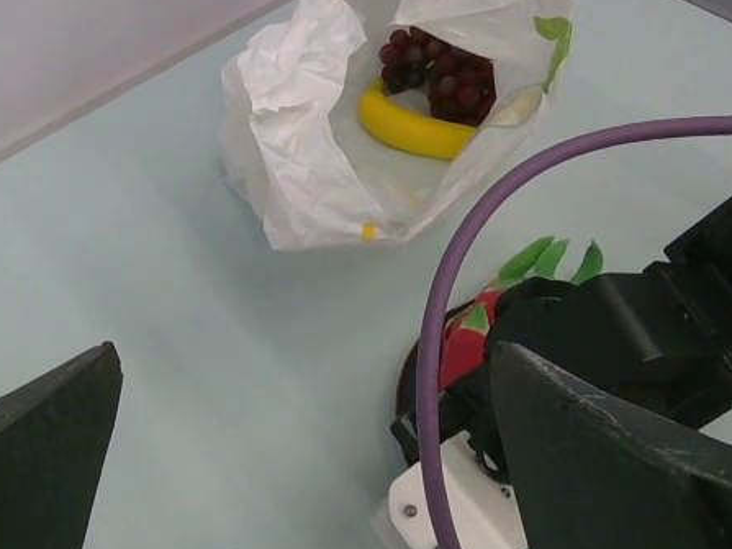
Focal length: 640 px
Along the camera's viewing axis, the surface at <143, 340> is 53.0 centimeters out.
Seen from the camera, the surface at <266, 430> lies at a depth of 48.9 centimeters.
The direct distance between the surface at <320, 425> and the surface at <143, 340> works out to 17.1 centimeters.
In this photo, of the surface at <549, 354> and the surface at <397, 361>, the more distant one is the surface at <397, 361>.
